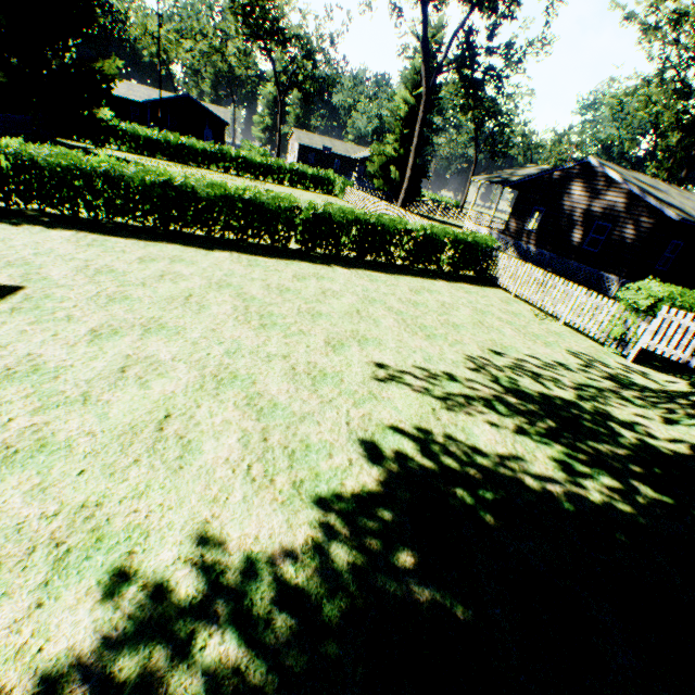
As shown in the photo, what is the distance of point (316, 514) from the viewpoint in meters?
3.67

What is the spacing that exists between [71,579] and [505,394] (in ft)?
22.2

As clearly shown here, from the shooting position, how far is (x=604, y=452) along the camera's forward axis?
5.87m

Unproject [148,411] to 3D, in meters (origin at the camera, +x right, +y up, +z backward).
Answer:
(-2.53, -0.81, -4.41)

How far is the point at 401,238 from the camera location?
44.9ft

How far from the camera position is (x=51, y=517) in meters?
3.06

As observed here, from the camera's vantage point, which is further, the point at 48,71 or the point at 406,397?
the point at 48,71

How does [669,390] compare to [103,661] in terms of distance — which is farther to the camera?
[669,390]

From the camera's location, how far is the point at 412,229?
14.2 m

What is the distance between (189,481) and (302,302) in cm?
570

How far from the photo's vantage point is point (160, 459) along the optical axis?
382cm

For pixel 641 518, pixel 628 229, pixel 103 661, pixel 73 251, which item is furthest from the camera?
pixel 628 229

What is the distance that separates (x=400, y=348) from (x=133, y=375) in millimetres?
5037

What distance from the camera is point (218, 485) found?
3703mm

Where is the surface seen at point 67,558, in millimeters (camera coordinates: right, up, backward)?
(-2269, -1714, -2820)

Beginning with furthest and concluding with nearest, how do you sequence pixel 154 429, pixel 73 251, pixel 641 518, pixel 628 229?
pixel 628 229, pixel 73 251, pixel 641 518, pixel 154 429

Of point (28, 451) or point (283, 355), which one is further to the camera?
point (283, 355)

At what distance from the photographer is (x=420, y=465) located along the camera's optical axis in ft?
15.2

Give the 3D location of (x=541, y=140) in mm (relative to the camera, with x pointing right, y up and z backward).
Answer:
(40651, 43383, -72875)

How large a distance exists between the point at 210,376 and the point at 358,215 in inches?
373

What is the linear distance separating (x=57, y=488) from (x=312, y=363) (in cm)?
382

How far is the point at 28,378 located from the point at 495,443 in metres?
6.56

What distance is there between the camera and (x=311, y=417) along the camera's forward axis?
16.4 feet
